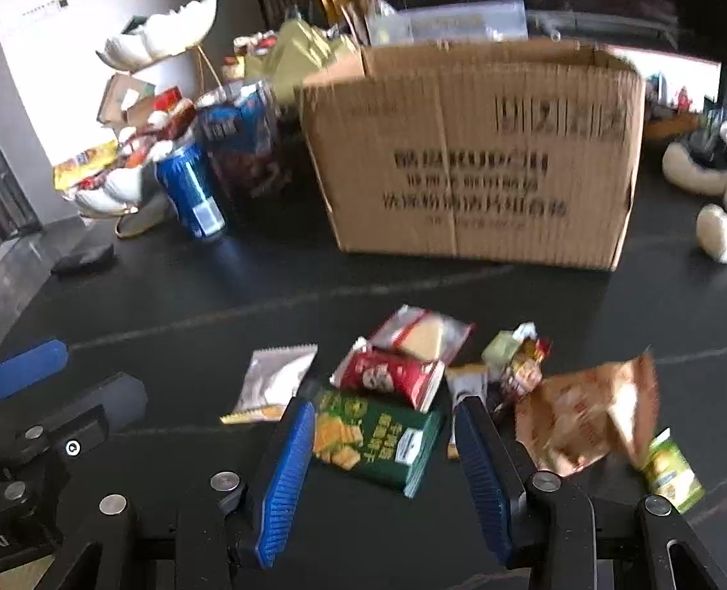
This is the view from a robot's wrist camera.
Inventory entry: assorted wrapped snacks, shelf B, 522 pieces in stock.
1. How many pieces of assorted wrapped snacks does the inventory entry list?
The entry lists 522 pieces.
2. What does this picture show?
Black gripper fingers with blue pads reach toward a scatter of small wrapped snacks on a dark table, with a cardboard box and a tiered snack stand behind them.
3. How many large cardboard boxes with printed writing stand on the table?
Just one
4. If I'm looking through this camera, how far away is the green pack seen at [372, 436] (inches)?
8.3
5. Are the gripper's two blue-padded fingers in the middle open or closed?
Open
